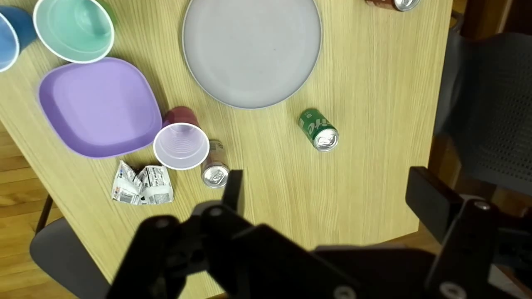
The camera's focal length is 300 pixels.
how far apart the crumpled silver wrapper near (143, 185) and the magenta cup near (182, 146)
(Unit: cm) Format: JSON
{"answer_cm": 13.2}
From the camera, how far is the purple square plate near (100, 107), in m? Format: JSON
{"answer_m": 0.567}
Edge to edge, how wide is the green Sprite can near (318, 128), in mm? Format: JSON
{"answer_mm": 55}
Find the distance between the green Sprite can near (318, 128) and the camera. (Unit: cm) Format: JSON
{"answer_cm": 60.2}
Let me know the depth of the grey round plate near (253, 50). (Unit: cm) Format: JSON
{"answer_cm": 58.6}
